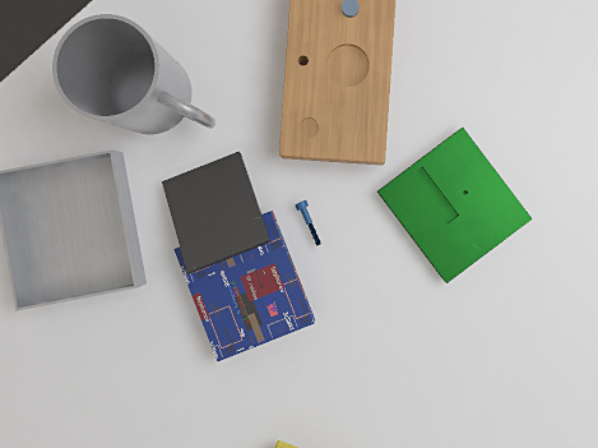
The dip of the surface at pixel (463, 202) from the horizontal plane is 0 deg.
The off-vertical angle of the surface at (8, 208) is 1 deg.
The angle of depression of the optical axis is 86 deg.
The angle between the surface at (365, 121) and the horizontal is 0 deg.
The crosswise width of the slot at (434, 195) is 1.3 cm.
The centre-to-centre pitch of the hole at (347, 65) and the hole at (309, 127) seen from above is 6.2 cm.
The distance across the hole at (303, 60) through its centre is 0.9 cm.
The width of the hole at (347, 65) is 3.7 cm.
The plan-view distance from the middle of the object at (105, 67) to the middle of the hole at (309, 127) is 14.8 cm.
